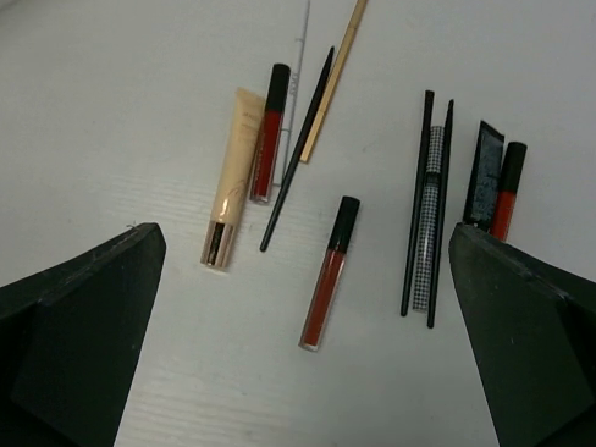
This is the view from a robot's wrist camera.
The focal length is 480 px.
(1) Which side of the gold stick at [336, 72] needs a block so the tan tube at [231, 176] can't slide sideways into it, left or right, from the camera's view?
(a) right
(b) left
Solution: b
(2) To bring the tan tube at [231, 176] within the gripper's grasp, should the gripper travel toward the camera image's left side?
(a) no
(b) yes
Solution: b
